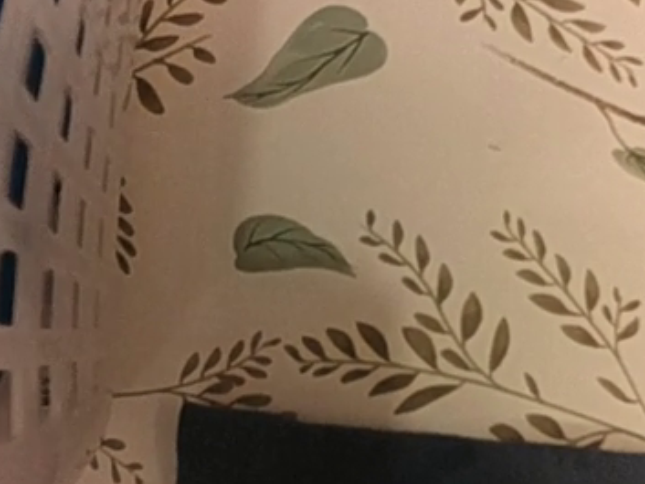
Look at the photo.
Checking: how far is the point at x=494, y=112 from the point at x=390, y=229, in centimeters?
Approx. 3.1 cm

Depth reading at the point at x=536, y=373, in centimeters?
Approx. 11.0 cm

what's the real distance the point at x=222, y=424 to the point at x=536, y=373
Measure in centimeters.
Approx. 6.1 cm

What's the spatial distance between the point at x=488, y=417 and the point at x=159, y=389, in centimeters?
Approx. 6.3 cm

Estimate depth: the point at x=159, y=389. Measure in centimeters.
Approx. 11.7 cm

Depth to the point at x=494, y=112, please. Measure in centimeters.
Approx. 11.8 cm

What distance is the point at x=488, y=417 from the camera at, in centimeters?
Approx. 11.0 cm

